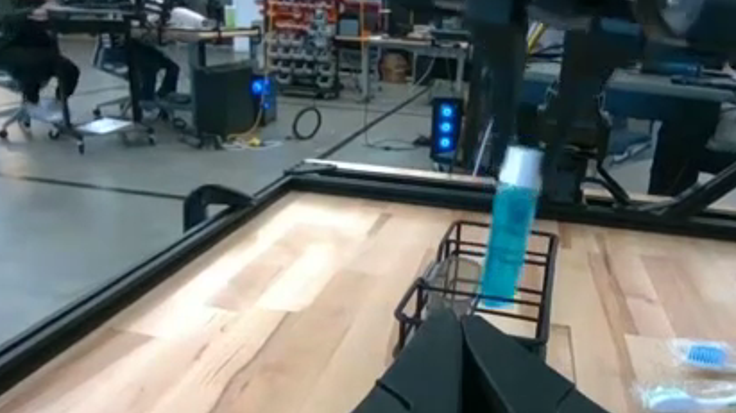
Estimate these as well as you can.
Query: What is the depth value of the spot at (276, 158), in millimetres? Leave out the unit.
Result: 4020
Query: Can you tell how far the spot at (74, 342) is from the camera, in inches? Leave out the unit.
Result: 17.6
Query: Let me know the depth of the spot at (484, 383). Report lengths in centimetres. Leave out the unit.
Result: 7.9
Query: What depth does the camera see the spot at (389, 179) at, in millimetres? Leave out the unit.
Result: 859
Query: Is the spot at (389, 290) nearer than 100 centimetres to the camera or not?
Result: Yes.
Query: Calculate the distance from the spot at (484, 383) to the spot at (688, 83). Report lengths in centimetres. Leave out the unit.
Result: 122.1
